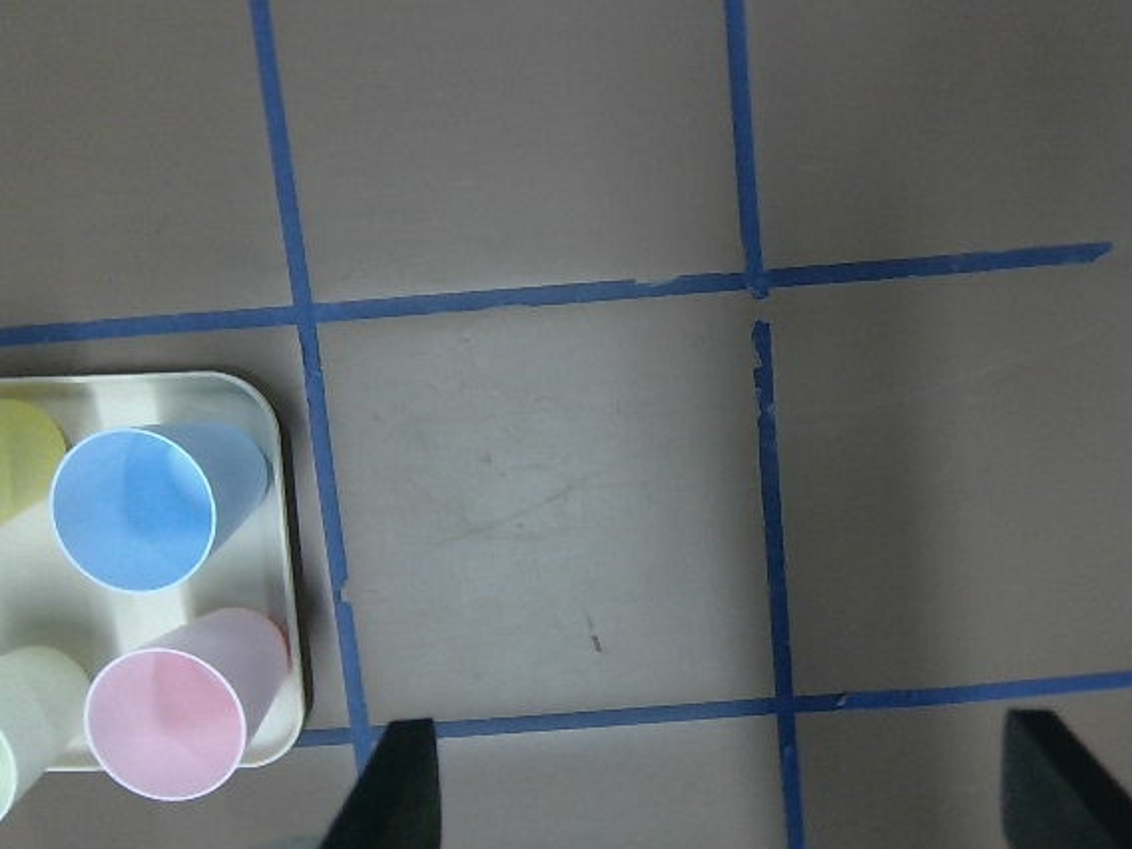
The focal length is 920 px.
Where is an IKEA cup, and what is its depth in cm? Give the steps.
Location: (174, 708)
Endpoints: (160, 637), (229, 776)
Apparent size = √((229 - 160)² + (776 - 637)²) = 155 px
Real size ≈ 7.3 cm
Distance from the camera = focal length × real size / apparent size = 920 × 7.3 / 155 = 43.3 cm
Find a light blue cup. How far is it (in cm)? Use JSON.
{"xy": [148, 499], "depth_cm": 43.6}
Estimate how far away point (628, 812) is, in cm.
51.7
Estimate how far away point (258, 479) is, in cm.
46.1
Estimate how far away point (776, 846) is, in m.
0.522
